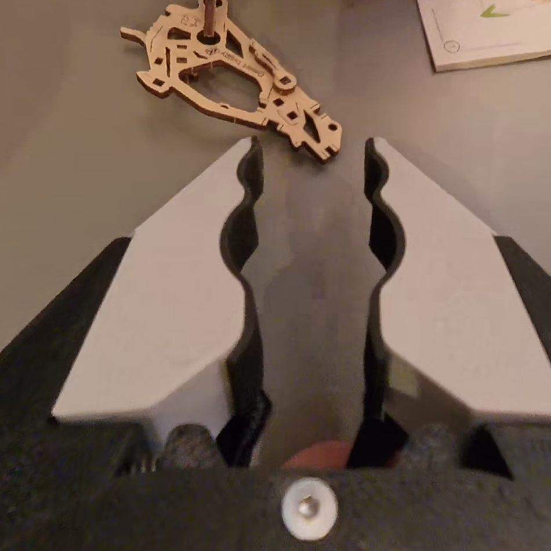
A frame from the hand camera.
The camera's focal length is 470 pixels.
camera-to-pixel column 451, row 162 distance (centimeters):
16
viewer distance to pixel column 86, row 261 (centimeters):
18
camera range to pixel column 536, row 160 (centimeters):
16
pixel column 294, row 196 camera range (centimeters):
17
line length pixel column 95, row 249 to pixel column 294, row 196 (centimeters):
7
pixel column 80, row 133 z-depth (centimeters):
19
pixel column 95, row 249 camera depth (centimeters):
18
